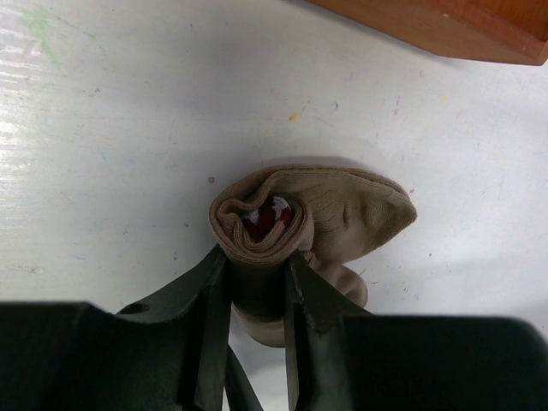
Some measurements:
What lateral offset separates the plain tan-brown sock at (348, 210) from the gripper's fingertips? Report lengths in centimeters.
The off-center distance of the plain tan-brown sock at (348, 210) from the gripper centerline is 4.4 cm to the right.
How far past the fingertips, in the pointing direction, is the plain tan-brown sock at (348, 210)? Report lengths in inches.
Along the gripper's pointing direction, the plain tan-brown sock at (348, 210) lies ahead of the fingertips by 1.0 in.
